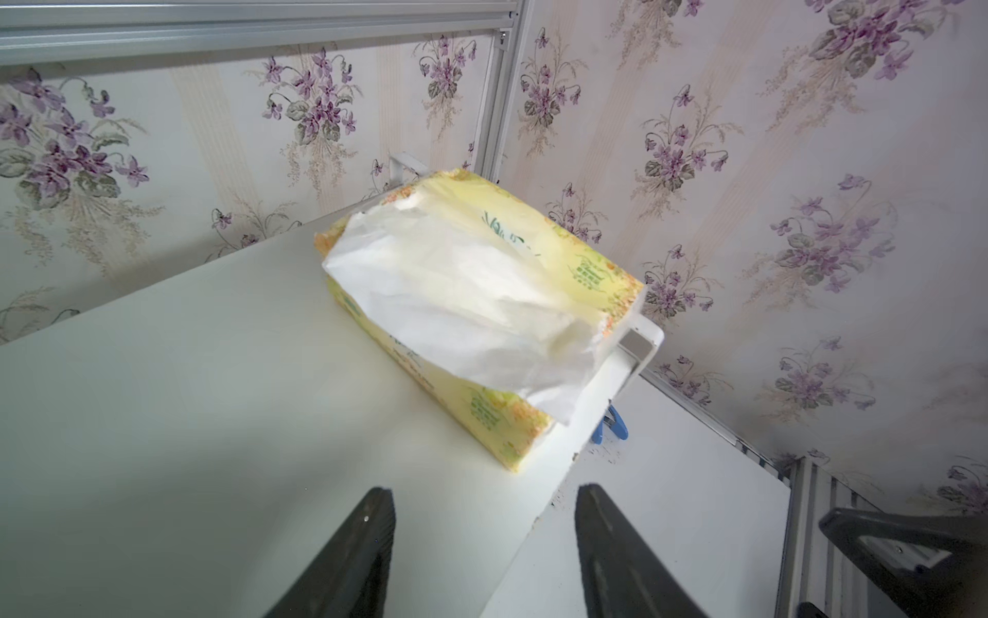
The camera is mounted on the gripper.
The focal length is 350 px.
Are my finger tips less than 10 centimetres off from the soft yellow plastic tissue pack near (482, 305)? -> Yes
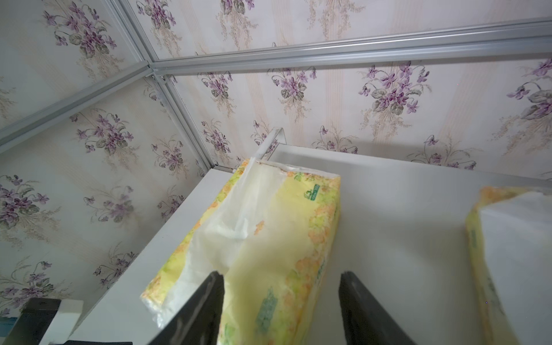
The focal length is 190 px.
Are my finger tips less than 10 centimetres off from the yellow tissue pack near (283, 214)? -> Yes
